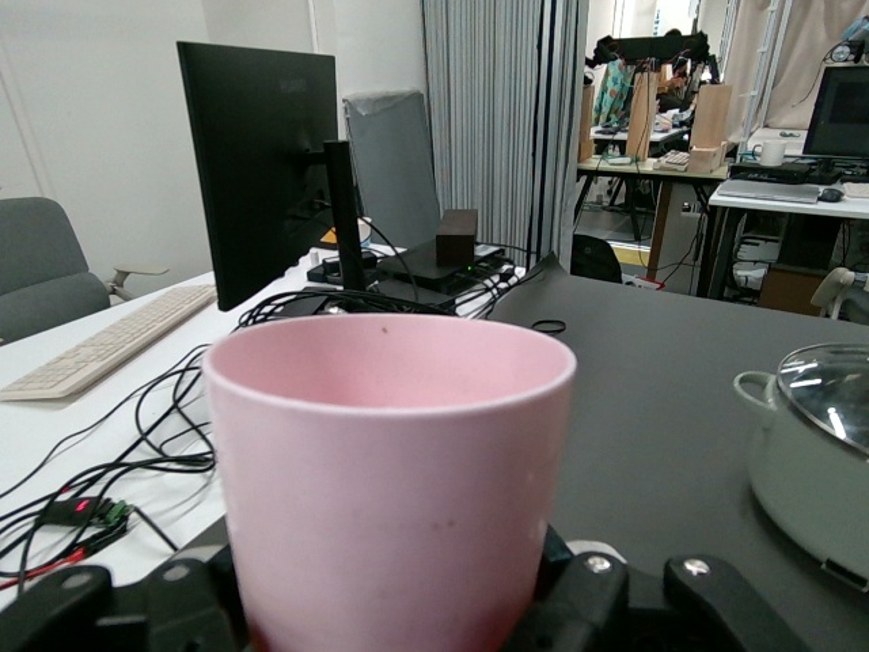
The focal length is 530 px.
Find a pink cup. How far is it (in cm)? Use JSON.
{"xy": [390, 442], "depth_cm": 9.6}
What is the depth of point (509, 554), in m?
0.115
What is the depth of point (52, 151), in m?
1.879
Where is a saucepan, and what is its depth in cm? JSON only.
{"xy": [809, 442], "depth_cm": 45.5}
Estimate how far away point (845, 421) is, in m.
0.442
